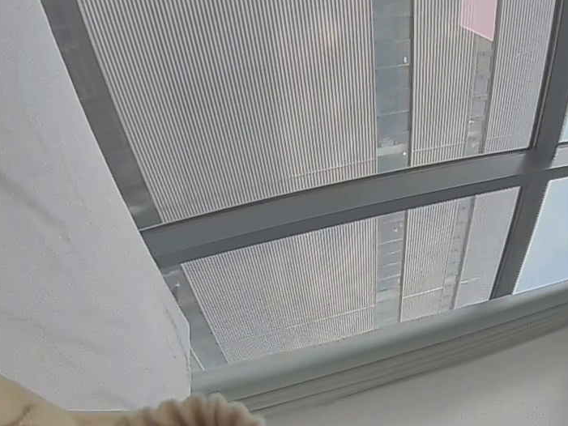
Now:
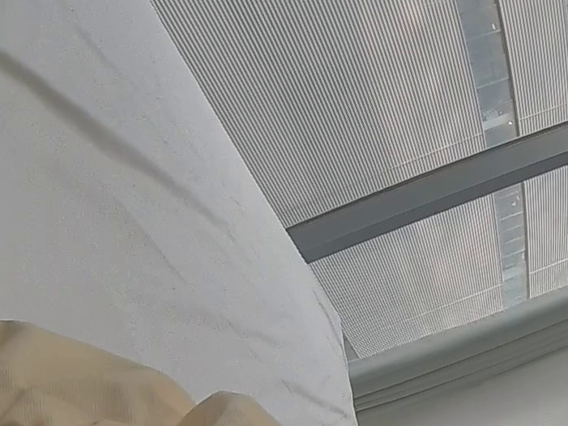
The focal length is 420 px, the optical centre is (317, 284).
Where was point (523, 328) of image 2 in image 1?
[389, 351]
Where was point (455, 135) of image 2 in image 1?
[348, 157]
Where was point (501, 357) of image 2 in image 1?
[366, 377]
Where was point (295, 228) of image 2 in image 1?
[165, 228]
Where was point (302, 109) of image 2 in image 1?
[194, 108]
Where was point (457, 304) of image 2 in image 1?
[327, 321]
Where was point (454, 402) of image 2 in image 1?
[317, 416]
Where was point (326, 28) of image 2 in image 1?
[231, 31]
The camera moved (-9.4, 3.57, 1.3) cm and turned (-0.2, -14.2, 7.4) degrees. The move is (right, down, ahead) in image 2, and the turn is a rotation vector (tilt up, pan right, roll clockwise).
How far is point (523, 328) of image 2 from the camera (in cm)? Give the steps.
Match in image 1: (389, 351)
Lens distortion: too large to triangulate
Estimated depth ≈ 183.8 cm
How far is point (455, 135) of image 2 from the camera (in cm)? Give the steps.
Match in image 1: (348, 157)
Lens distortion: too large to triangulate
Estimated depth ≈ 141.7 cm
